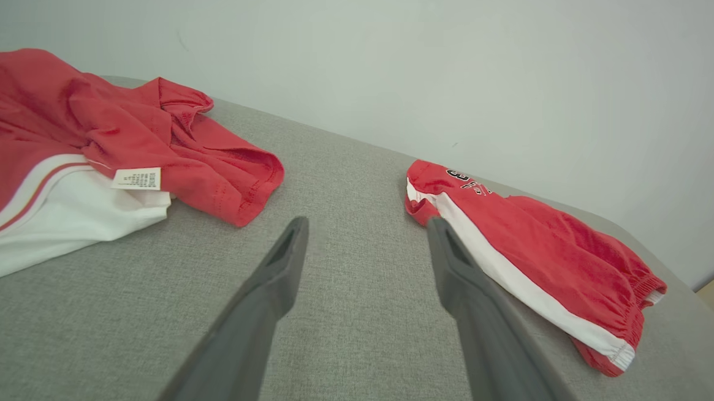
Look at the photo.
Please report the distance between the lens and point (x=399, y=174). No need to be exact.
around 39 cm

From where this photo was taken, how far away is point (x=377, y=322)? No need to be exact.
around 21 cm

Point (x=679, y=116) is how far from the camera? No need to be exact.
around 67 cm

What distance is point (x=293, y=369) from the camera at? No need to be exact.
around 18 cm

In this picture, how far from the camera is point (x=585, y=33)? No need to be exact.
around 55 cm

